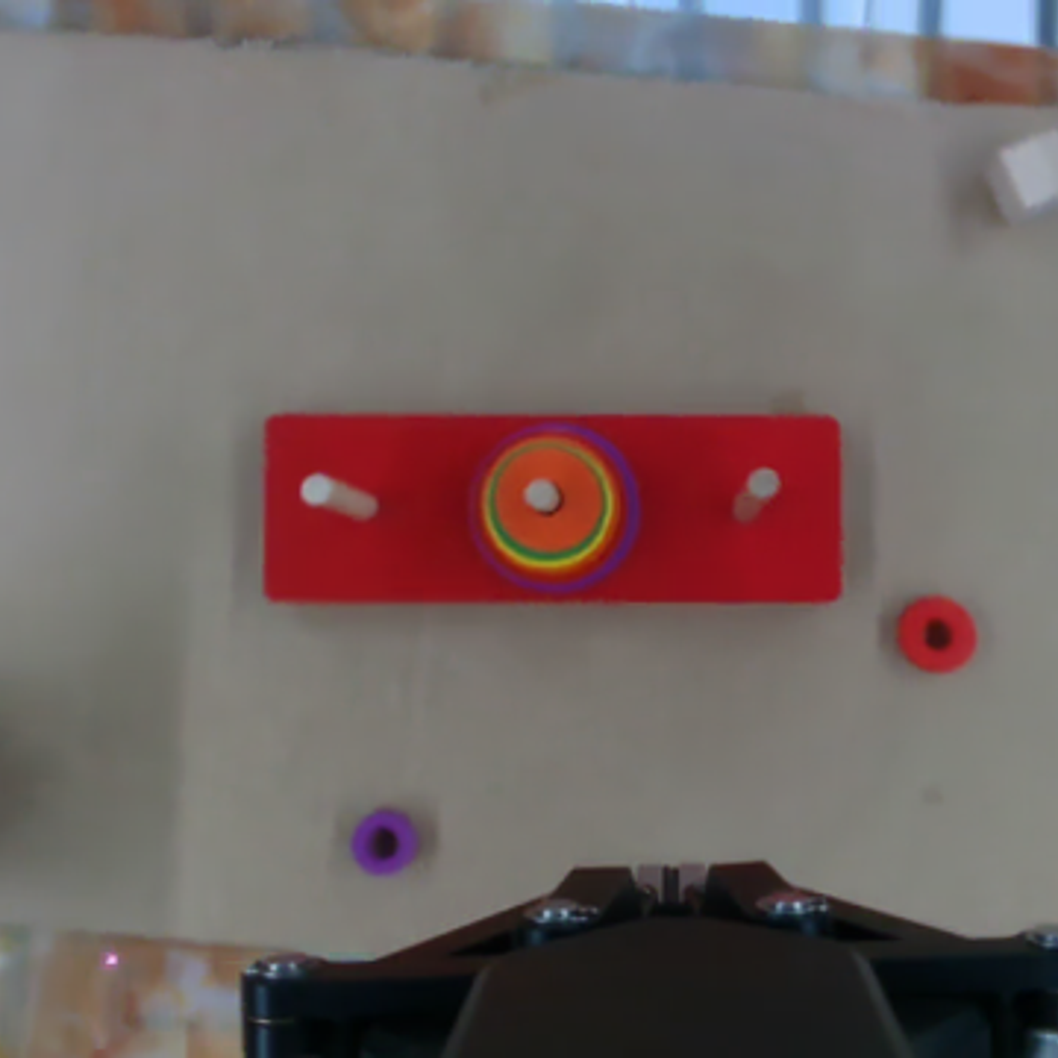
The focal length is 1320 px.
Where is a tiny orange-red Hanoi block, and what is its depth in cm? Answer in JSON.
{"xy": [536, 509], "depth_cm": 36.2}
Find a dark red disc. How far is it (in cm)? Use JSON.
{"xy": [936, 621], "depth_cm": 42.7}
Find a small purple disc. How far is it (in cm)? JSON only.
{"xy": [386, 841], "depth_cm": 42.1}
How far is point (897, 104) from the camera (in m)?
0.440
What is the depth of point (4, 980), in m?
0.423
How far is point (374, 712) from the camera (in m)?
0.423
